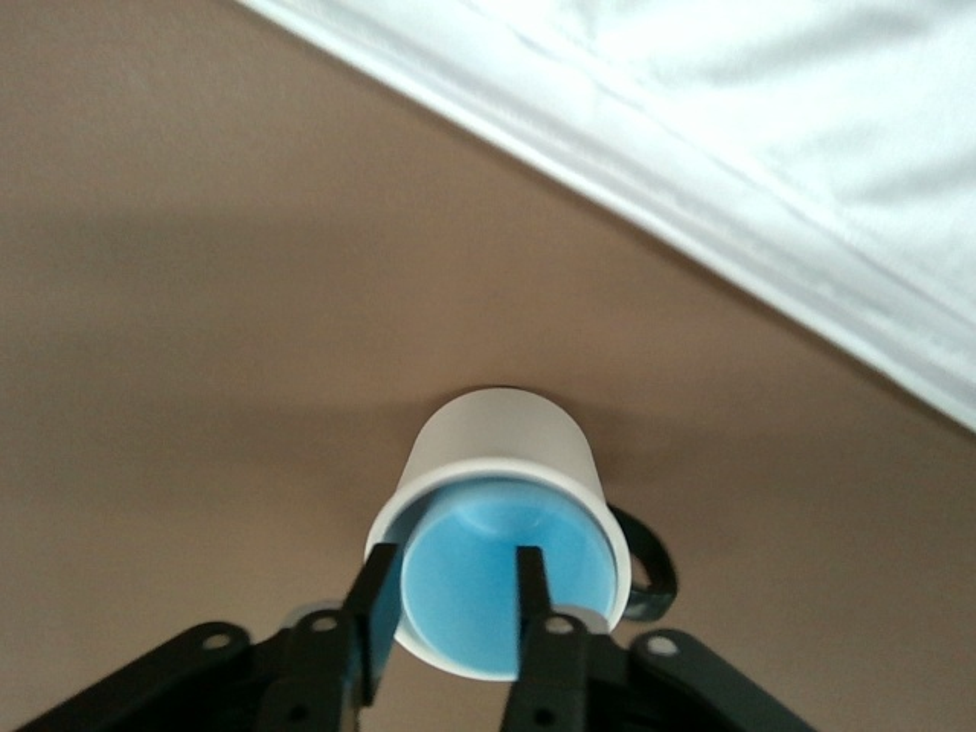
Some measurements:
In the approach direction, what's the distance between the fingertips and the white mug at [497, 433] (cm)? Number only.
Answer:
6.0
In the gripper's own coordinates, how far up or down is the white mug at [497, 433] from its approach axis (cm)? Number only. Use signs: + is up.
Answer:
3.4
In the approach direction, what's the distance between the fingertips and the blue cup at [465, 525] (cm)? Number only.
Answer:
4.8
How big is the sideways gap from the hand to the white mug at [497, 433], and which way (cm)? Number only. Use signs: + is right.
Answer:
1.2
